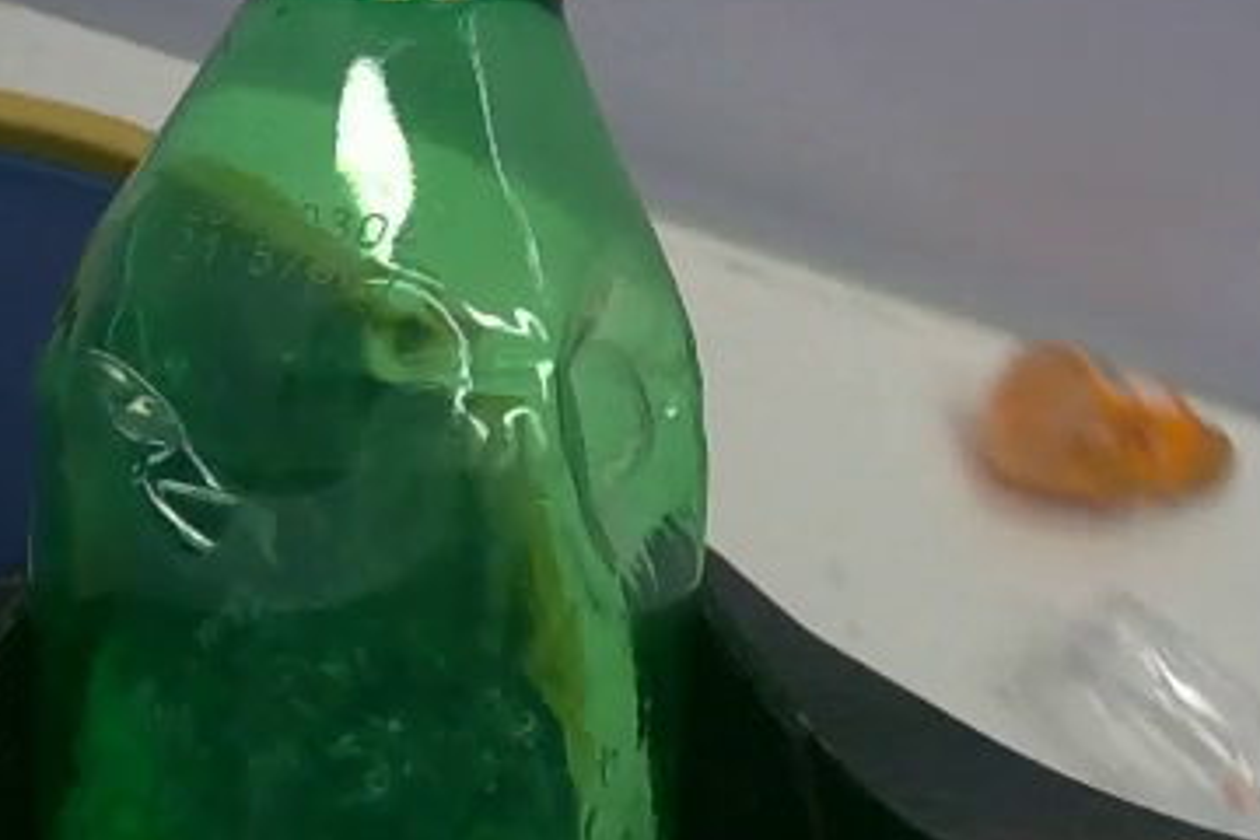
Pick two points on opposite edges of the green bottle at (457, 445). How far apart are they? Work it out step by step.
Physical size ~ 5.4 cm
Opposite edges: (40, 434), (704, 453)
Size in the image = sqrt((704 - 40)**2 + (453 - 434)**2) = 664 px
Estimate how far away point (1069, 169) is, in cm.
67.2
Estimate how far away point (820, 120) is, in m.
0.681
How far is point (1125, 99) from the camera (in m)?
0.635
